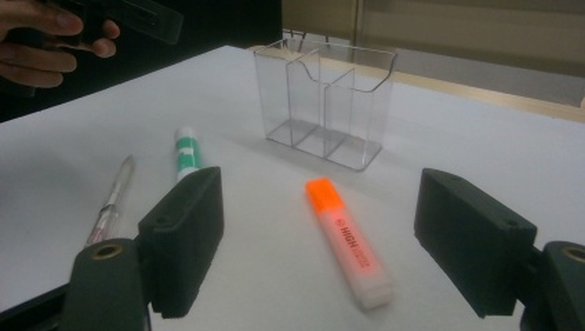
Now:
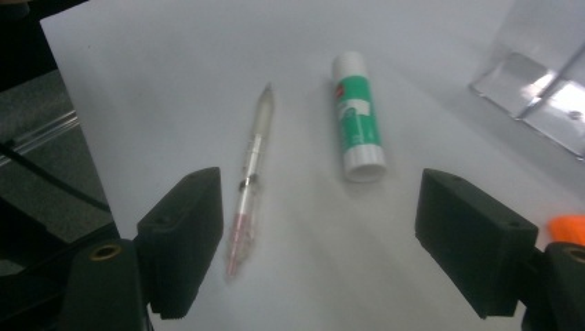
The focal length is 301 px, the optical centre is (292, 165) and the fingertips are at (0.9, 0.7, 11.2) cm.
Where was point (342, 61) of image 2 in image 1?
[180, 131]
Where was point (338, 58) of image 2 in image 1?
[178, 130]
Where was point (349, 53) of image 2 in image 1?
[184, 126]
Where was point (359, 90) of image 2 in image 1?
[187, 142]
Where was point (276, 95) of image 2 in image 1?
[136, 162]
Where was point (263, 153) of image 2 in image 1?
[122, 194]
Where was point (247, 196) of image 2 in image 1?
[105, 216]
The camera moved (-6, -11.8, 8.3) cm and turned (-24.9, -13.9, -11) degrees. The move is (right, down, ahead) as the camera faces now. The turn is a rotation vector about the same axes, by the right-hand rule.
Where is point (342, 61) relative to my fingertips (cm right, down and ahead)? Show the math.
Match in image 1: (180, 131)
Lens distortion: small
With the camera's turn undone = (180, 131) rotated by (24.9, 13.9, 11) degrees = (269, -29)
Parallax in y = -29 - 61 = -90 px
Pixels from centre = -29 - 165 = -194 px
Depth = (focal length * move down - pixels from centre * move ahead) / parallax = (301 * (-11.8) - (-194) * 8.3) / (-90) = (-3551.8 - (-1610.2)) / (-90) = -1941.6 / (-90) = 21.6 cm
Right of the camera = (x - centre x) * depth / focal length = (342 - 292) * 21.6 / 301 = 3.6 cm
Down from the camera = (y - centre y) * depth / focal length = (61 - 165) * 21.6 / 301 = -7.5 cm
From the fingertips = (right, down, depth) - fingertips = (3.6, -7.5, 21.6) - (0.9, 0.7, 11.2) = (2.7, -8.2, 10.4) cm
If I closed now, would that point be between the fingertips? no
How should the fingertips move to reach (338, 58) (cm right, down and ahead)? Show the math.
Match in image 1: (178, 130)
Lens distortion: small
With the camera's turn undone = (178, 130) rotated by (24.9, 13.9, 11) degrees = (267, -30)
Parallax in y = -30 - 58 = -88 px
Pixels from centre = -30 - 165 = -195 px
Depth = (focal length * move down - pixels from centre * move ahead) / parallax = (301 * (-11.8) - (-195) * 8.3) / (-88) = (-3551.8 - (-1618.5)) / (-88) = -1933.3 / (-88) = 22.0 cm
Right of the camera = (x - centre x) * depth / focal length = (338 - 292) * 22.0 / 301 = 3.4 cm
Down from the camera = (y - centre y) * depth / focal length = (58 - 165) * 22.0 / 301 = -7.8 cm
From the fingertips = (right, down, depth) - fingertips = (3.4, -7.8, 22.0) - (0.9, 0.7, 11.2) = (2.5, -8.5, 10.8) cm
If I closed now, would that point be between the fingertips? no
